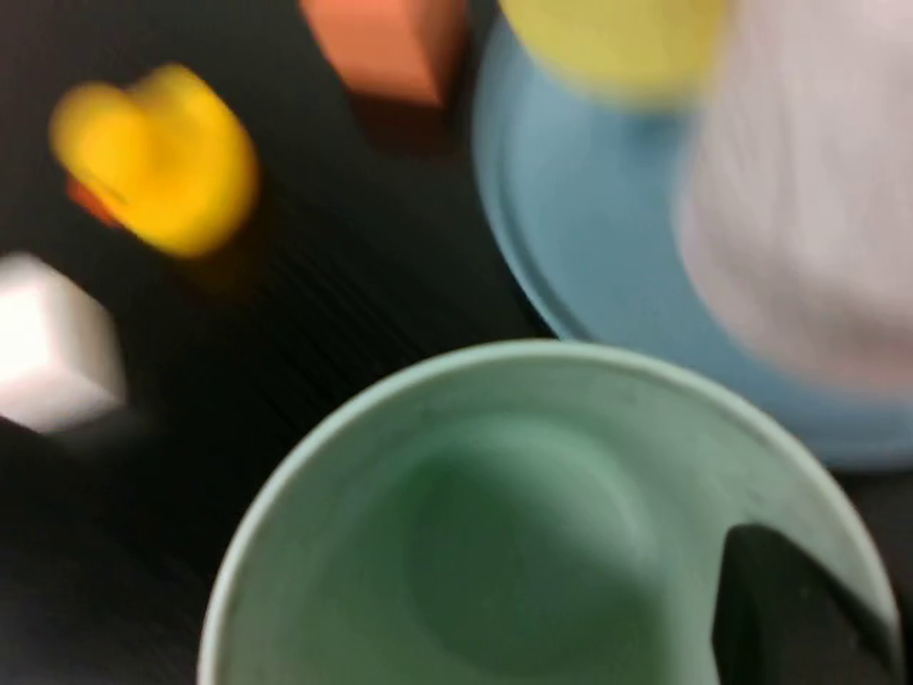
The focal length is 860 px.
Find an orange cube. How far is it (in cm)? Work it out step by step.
Location: (391, 49)
Edge pixels: (324, 53), (461, 53)
Apparent span = 461 − 324 = 137 px
True span ≈ 4.7 cm
Depth = focal length × true span ÷ apparent span = 860 × 4.7 ÷ 137 = 29.5 cm
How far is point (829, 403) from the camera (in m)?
0.235
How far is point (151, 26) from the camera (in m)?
0.327
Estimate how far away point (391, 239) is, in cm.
28.2
